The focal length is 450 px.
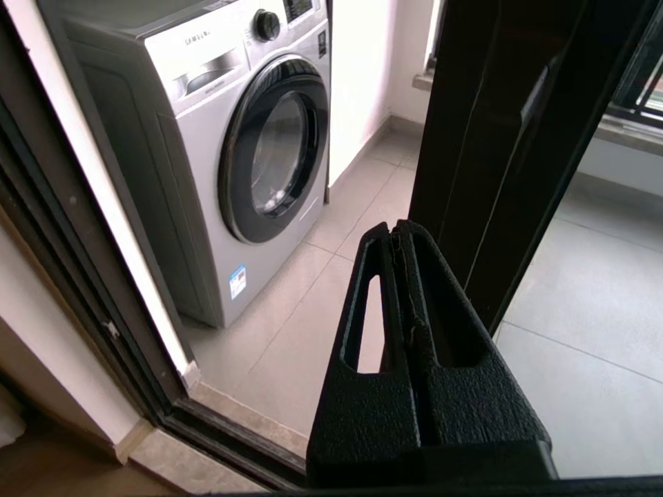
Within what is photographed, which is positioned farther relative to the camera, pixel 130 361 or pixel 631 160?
pixel 631 160

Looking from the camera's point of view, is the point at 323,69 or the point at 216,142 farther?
the point at 323,69

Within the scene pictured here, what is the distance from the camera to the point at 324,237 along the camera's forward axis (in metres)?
1.593

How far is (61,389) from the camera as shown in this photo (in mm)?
876

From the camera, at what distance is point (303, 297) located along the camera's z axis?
4.597ft

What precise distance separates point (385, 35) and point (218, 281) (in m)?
1.213

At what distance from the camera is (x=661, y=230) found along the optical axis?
1.617 metres

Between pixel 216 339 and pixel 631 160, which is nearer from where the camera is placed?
pixel 216 339

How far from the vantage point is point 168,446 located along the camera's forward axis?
3.564 feet

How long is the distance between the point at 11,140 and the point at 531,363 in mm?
1328

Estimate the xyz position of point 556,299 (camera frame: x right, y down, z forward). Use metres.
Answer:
(0.754, 0.169, 1.430)

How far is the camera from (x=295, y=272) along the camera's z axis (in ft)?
4.825

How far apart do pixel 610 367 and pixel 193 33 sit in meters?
1.405

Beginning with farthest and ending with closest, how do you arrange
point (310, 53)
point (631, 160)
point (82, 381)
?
point (631, 160), point (310, 53), point (82, 381)

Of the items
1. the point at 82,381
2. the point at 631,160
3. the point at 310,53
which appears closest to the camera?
the point at 82,381

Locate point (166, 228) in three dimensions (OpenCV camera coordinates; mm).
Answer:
(-402, -49, 1108)

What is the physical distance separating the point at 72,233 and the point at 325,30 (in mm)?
864

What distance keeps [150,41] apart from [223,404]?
845 mm

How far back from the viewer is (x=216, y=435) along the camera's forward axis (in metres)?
1.116

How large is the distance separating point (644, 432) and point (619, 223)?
2.666 feet

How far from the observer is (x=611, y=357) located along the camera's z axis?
4.253ft

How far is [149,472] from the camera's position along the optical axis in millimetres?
1037

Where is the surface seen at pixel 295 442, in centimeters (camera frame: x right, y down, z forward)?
(-8.5, 47.4, 108.2)
